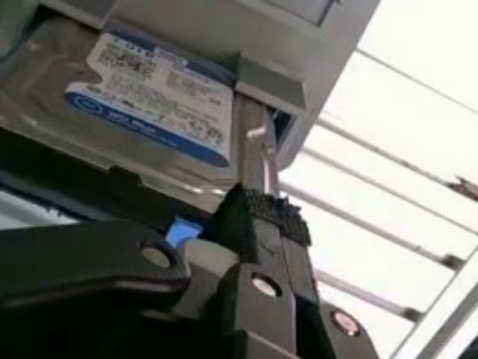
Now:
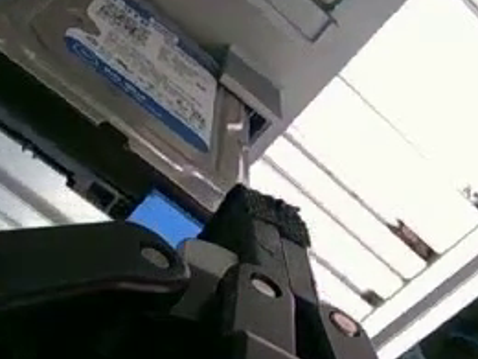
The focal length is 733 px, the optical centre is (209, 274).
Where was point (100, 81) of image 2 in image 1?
[106, 128]
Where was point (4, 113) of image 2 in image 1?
[22, 181]
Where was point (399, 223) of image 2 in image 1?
[460, 180]
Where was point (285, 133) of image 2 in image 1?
[319, 121]
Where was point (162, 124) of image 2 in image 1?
[176, 151]
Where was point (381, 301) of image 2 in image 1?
[461, 262]
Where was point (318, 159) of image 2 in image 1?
[362, 138]
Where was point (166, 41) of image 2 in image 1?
[174, 66]
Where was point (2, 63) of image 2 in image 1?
[7, 137]
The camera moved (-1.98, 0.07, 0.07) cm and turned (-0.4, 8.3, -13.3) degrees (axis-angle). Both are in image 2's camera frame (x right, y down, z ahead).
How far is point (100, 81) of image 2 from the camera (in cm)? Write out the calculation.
Match in image 1: (106, 128)
Lens distortion: small
Without the rotation = (106, 128) rotated by (0.4, -8.3, 13.3) degrees = (34, 86)
Shift in x = 34 − 100 = -66 px
Pixels from centre = 34 − 209 = -175 px
Depth = (focal length × move right − pixels from centre × move ahead) ÷ shift = (733 × (-1.98) − (-175) × 0.07) ÷ (-66) = (-1451.34 − (-12.25)) ÷ (-66) = -1439.09 ÷ (-66) = 21.8 cm
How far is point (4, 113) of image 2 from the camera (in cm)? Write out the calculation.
Match in image 1: (22, 181)
Lens distortion: small
Without the rotation = (22, 181) rotated by (0.4, -8.3, 13.3) degrees = (-67, 116)
Shift in x = -67 − 4 = -71 px
Pixels from centre = -67 − 209 = -276 px
Depth = (focal length × move right − pixels from centre × move ahead) ÷ shift = (733 × (-1.98) − (-276) × 0.07) ÷ (-71) = (-1451.34 − (-19.32)) ÷ (-71) = -1432.02 ÷ (-71) = 20.2 cm
